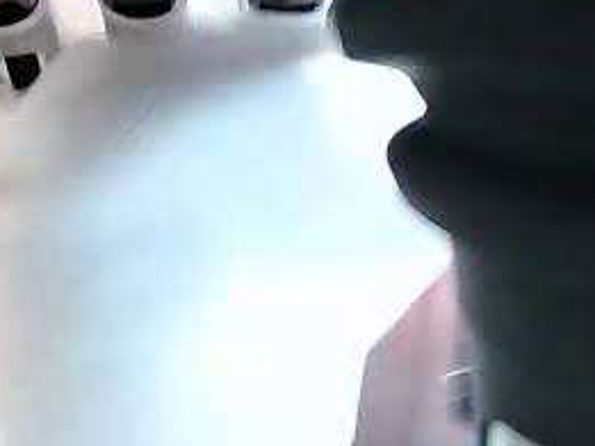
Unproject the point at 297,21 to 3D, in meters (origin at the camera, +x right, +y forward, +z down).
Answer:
(-0.001, 0.124, -0.031)

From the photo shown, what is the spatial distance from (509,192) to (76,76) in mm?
78

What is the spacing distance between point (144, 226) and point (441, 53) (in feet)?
0.219

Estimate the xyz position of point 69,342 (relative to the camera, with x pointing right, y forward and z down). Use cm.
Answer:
(-3.8, 11.5, 1.9)

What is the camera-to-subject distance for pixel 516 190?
62 millimetres

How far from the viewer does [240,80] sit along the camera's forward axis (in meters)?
0.122

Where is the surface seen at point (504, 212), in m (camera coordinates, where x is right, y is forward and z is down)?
(0.016, 0.063, 0.000)

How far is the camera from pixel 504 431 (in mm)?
72

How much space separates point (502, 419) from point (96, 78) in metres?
0.081

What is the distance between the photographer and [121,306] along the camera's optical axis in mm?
116

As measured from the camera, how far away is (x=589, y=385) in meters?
0.065

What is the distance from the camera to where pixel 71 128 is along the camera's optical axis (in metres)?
0.115

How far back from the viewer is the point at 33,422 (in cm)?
11.7

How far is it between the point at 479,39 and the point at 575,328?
0.080 feet

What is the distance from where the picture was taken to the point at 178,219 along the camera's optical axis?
0.391 feet

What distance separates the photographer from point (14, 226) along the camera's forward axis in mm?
112
